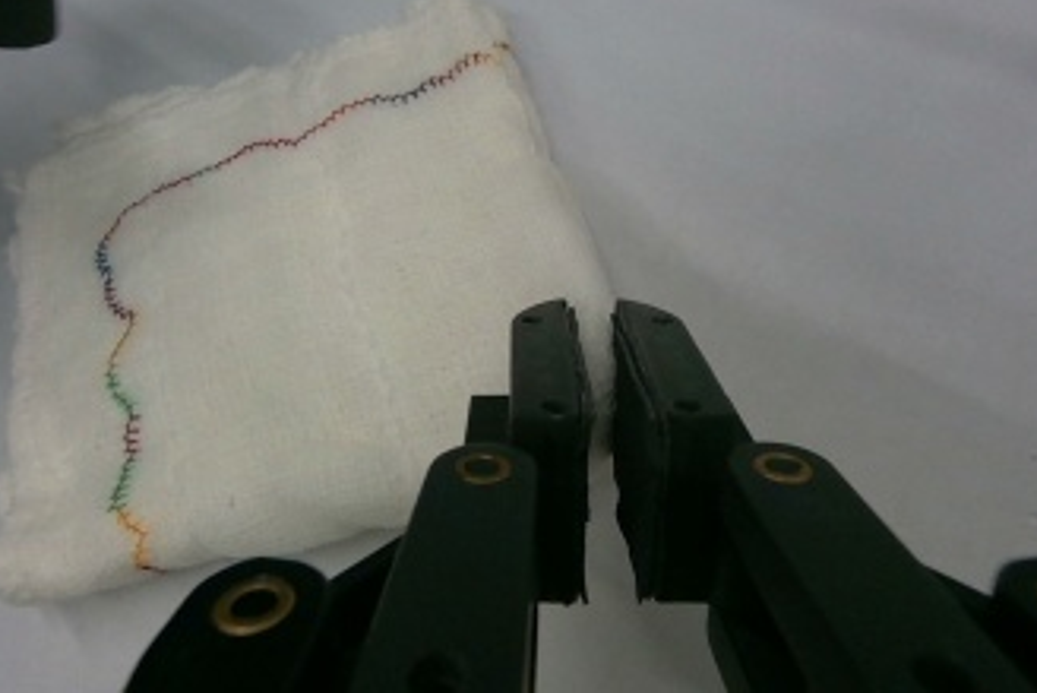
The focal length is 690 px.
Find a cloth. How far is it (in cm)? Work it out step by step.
Position in the image: (298, 226)
Endpoints: (11, 403), (574, 202)
Size in pixels = √((574 - 11)² + (403 - 202)²) = 598 px
Physical size ≈ 14.3 cm
Distance from the camera = focal length · physical size / size in pixels = 690 · 14.3 / 598 = 16.5 cm
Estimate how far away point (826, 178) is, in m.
0.145
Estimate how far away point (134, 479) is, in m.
0.139
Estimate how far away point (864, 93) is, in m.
0.152
